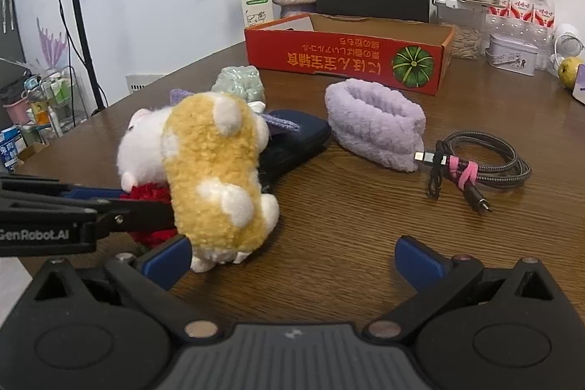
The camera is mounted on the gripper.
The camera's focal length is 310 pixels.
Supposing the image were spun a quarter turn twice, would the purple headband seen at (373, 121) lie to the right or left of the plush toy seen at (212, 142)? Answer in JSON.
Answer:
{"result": "left"}
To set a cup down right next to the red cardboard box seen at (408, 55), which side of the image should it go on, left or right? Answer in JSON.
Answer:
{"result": "right"}
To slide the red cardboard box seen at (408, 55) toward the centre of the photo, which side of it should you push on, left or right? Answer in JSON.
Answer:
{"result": "right"}
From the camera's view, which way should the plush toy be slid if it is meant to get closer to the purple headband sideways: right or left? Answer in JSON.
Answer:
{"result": "right"}
